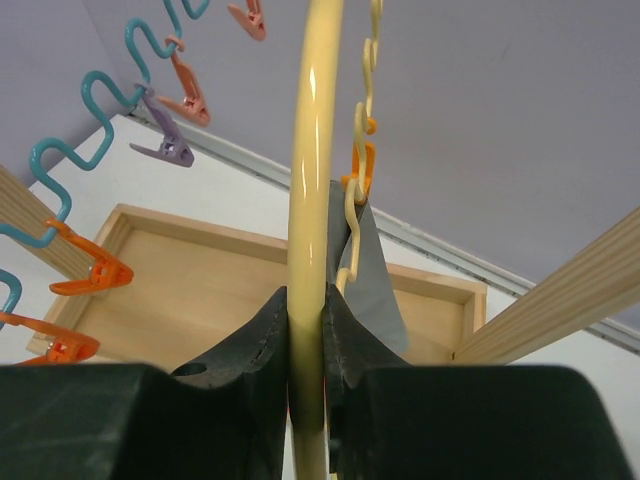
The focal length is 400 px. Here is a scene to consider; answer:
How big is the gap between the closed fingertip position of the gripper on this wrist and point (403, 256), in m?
0.517

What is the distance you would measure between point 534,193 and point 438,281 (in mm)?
169

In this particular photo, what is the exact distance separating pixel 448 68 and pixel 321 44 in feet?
1.250

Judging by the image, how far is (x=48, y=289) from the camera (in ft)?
1.904

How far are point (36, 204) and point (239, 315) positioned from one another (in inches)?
11.04

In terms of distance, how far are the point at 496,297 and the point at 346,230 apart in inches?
19.36

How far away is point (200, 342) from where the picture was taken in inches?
21.51

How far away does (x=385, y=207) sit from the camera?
26.79 inches

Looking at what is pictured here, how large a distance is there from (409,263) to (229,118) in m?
0.406

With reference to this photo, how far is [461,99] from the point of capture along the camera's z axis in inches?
17.95

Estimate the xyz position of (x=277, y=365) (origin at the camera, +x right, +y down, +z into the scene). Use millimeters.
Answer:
(-11, 29, 95)

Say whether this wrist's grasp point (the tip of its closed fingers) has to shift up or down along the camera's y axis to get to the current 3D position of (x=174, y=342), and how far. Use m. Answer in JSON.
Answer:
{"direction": "down", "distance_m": 0.119}

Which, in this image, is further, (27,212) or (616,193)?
(616,193)

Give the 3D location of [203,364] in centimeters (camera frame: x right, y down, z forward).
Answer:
(-2.3, 2.4, 7.6)

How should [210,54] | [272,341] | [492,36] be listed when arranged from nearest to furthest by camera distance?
1. [272,341]
2. [492,36]
3. [210,54]

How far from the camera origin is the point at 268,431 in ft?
0.276

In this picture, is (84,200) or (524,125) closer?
(524,125)

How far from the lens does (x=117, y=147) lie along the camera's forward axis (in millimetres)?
734

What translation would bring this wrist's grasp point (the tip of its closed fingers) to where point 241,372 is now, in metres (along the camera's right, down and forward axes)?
(-0.009, 0.004, -0.079)

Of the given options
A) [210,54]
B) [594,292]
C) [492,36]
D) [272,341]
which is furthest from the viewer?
[210,54]

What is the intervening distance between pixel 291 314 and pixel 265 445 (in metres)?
0.037

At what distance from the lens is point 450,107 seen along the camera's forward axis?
0.471 metres

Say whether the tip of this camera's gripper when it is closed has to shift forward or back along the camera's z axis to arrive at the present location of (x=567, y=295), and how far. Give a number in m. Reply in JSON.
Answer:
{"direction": "forward", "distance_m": 0.135}

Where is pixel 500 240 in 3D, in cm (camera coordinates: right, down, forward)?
(27.2, -0.4, 60.0)

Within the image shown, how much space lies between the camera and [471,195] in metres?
0.562

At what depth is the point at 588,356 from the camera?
560mm

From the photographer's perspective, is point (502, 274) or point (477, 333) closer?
point (477, 333)
